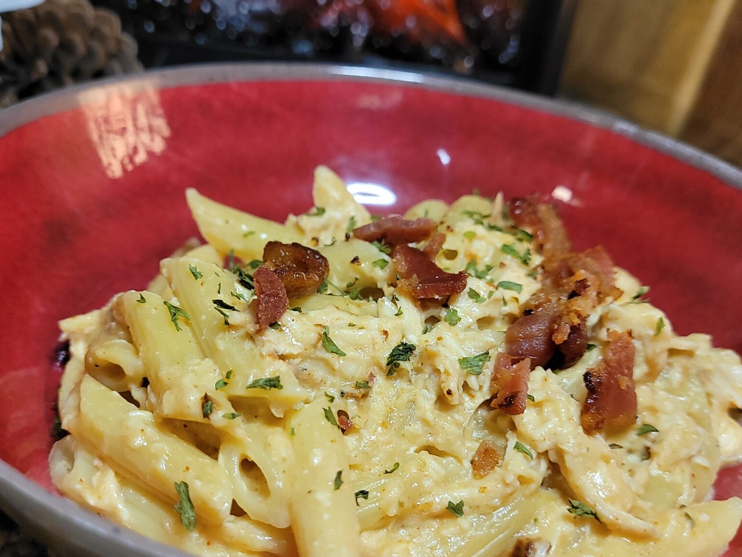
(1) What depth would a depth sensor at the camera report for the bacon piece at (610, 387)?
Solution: 19.8 cm
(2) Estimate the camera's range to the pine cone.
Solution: 29.4 cm
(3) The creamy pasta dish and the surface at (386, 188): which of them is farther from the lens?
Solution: The surface at (386, 188)
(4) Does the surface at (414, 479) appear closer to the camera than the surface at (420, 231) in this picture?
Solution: Yes
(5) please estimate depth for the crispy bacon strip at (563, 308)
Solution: 20.8 cm
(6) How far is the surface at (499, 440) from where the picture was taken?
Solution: 19.8 cm
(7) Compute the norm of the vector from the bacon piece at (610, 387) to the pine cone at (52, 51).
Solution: 19.7 cm
